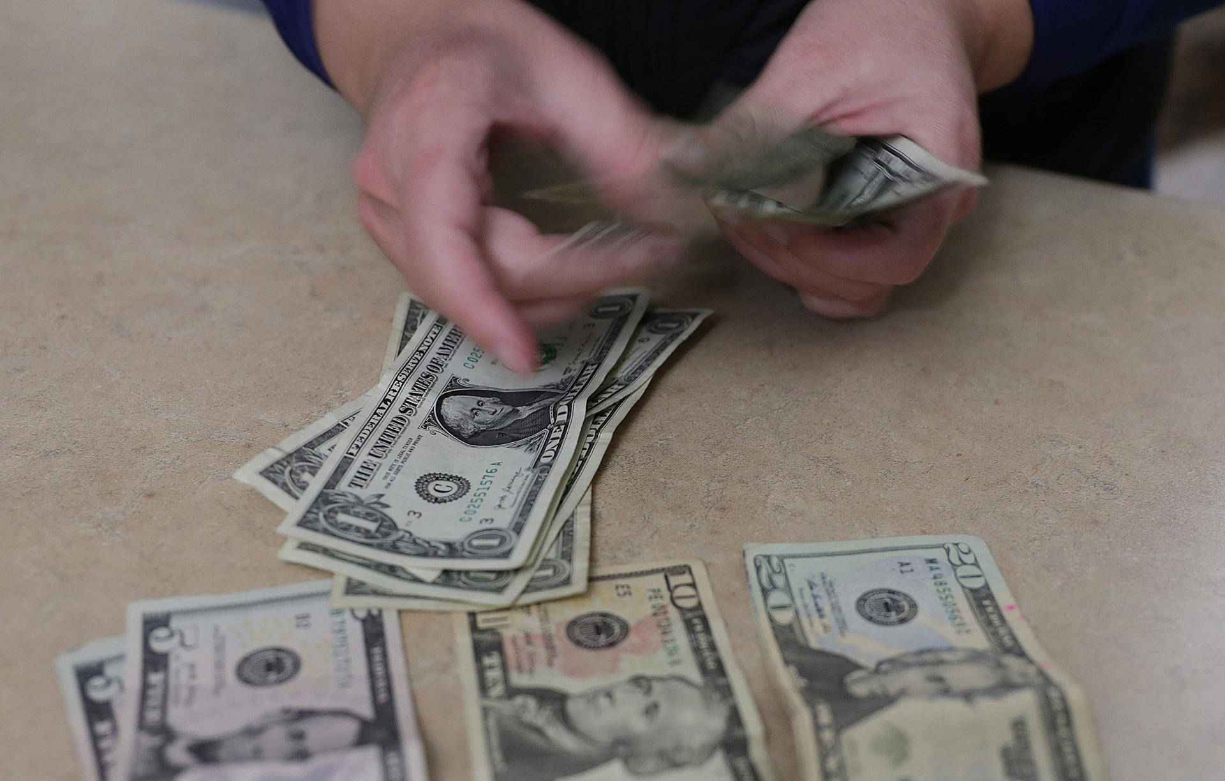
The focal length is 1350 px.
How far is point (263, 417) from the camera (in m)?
0.409
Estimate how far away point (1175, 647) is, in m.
0.352
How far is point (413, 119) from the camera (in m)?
0.368
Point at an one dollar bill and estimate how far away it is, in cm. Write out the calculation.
Pixel: (462, 448)
Edge pixels: (330, 547), (645, 305)
Span in pixels = sqrt((645 - 330)^2 + (547 - 305)^2) = 397 px
True span: about 11.7 cm
Distance = focal length * true span / span in pixels = 1350 * 11.7 / 397 = 39.8 cm
